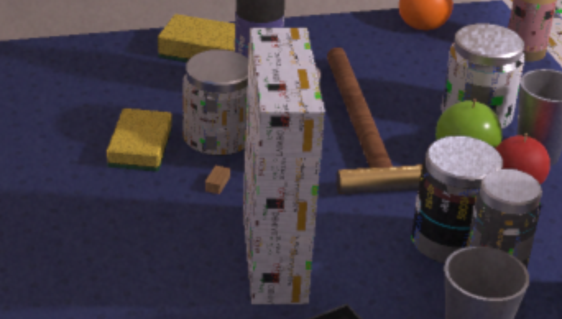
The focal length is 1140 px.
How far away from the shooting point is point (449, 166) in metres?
1.147

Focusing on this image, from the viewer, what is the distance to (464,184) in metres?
1.138

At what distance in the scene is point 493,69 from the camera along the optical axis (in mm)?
1356

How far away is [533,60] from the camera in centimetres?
156.1

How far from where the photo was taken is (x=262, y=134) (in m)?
1.016

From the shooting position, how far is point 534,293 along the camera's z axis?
1.169 m

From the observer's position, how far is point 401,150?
137.0 centimetres
